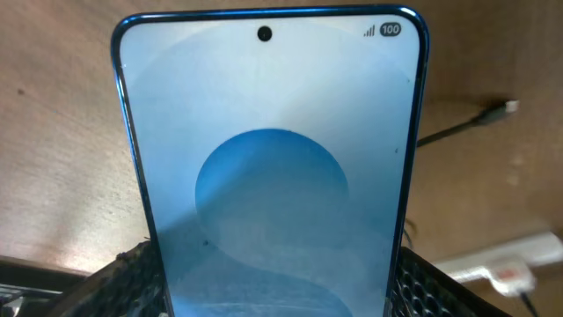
pixel (341, 253) ↔ the socket at (503, 266) distance	46.3 cm
the phone at (274, 177) ↔ pixel (439, 271) distance	5.0 cm
pixel (193, 203) ↔ pixel (310, 64) distance	5.1 cm
pixel (502, 18) ↔ pixel (375, 122) distance	12.8 cm
distance camera to the socket at (503, 266)	41.2 cm
the phone at (274, 177) depth from viewpoint	8.0 cm
pixel (502, 18) vs pixel (193, 203) farther	Pixel (502, 18)
